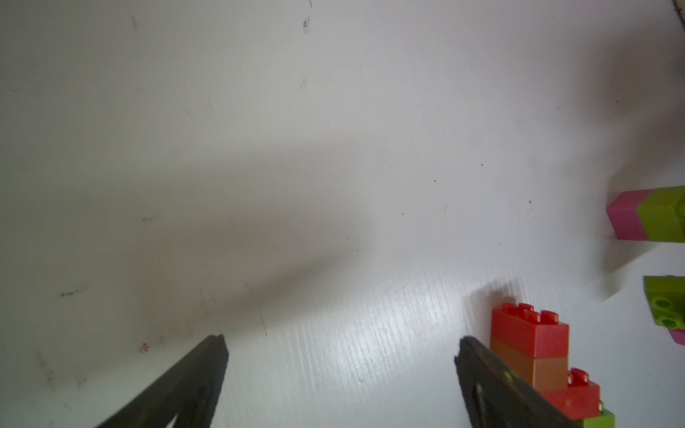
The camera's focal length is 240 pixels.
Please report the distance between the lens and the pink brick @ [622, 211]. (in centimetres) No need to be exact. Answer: 21 cm
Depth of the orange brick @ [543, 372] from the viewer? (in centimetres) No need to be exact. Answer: 15 cm
